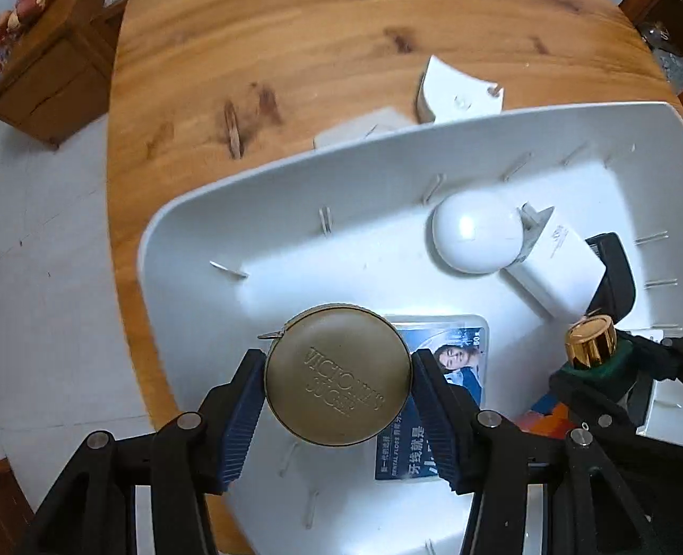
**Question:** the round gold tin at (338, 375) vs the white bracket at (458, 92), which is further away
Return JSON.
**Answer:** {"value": "white bracket"}

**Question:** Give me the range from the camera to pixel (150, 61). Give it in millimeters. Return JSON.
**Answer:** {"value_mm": 187}

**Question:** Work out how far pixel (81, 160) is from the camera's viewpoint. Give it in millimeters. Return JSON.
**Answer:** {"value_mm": 852}

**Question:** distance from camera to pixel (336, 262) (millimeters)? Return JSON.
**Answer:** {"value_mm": 176}

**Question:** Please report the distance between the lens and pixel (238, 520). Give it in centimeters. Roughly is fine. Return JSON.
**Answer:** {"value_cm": 9}

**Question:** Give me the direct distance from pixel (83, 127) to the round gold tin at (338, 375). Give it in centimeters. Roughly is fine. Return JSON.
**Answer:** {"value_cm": 137}

